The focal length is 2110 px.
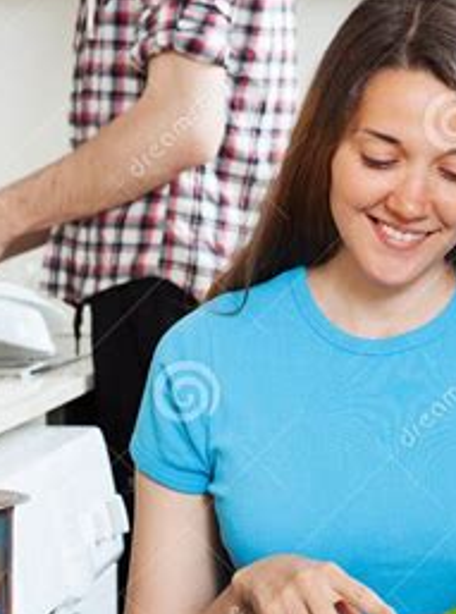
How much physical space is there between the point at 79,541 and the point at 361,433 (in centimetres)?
91

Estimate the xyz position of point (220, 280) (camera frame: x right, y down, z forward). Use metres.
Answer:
(-0.01, -0.02, 1.96)

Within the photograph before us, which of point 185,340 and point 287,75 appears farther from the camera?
point 287,75

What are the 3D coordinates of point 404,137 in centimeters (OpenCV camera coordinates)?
(15, -14, 179)

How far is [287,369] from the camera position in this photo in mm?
1855

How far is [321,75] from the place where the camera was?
73.5 inches

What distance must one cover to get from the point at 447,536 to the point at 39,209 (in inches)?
36.4

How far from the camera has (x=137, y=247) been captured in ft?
8.63

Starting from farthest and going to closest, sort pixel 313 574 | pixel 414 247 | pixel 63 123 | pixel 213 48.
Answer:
pixel 63 123 → pixel 213 48 → pixel 414 247 → pixel 313 574

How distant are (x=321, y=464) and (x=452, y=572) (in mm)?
145

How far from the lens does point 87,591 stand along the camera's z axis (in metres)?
2.72

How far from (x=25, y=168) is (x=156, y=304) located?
3.70 feet

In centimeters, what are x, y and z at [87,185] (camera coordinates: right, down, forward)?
(-17, -15, 254)

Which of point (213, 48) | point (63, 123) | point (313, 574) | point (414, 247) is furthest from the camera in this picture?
point (63, 123)

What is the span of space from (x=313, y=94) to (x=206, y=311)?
8.5 inches

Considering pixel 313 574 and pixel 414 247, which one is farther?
pixel 414 247

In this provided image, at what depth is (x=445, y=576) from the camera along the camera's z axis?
1782 millimetres

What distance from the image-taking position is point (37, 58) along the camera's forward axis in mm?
3714

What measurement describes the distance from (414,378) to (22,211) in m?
0.84

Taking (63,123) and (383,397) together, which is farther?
(63,123)

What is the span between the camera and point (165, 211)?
2.62 meters

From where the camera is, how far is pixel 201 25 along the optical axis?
2.49m

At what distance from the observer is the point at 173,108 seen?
2.48m
